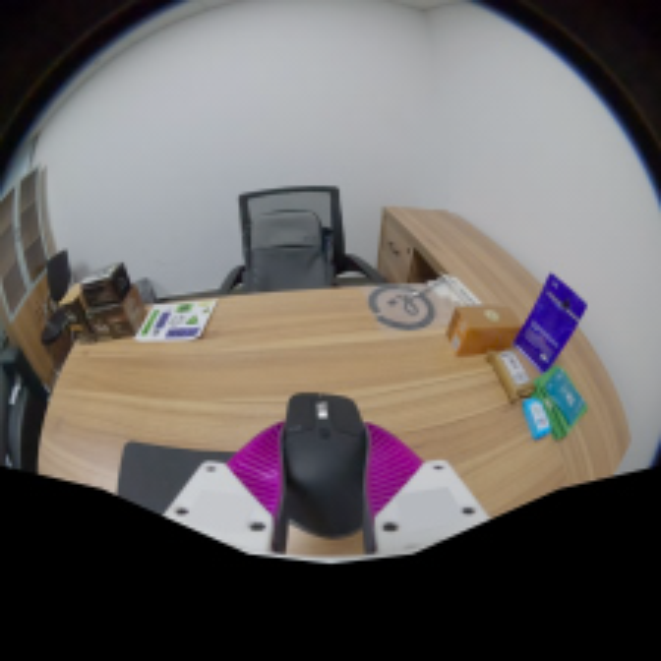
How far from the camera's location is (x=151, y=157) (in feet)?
3.469

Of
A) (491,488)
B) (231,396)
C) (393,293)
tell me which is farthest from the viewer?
(393,293)

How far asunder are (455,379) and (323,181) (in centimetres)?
144.0

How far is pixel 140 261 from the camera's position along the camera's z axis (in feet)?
5.007

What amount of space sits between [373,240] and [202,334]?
4.880ft

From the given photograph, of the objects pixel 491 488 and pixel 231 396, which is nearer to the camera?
pixel 491 488

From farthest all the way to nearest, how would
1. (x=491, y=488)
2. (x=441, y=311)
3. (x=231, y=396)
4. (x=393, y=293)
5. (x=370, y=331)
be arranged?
(x=393, y=293), (x=441, y=311), (x=370, y=331), (x=231, y=396), (x=491, y=488)

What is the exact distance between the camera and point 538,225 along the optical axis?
70.7 cm

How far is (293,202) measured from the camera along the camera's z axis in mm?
978

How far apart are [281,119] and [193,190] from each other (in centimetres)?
71.4

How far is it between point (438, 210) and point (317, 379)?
133.2 cm

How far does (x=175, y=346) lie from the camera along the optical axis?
484 millimetres

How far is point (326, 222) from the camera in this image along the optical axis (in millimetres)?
1024

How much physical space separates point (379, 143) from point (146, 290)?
6.384ft

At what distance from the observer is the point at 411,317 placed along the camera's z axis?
0.565 metres

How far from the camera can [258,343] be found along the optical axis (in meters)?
0.499

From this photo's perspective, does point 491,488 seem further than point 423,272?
No

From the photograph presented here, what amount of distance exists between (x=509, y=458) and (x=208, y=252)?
1.907m

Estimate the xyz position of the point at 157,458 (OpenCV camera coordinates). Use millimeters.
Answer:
(-273, 204, 297)

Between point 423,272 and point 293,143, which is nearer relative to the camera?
point 423,272

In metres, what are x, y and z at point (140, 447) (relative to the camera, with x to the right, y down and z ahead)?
(-0.319, 0.197, 0.304)

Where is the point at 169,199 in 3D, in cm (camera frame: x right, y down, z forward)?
(-107.4, -86.7, 130.0)

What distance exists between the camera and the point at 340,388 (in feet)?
1.394
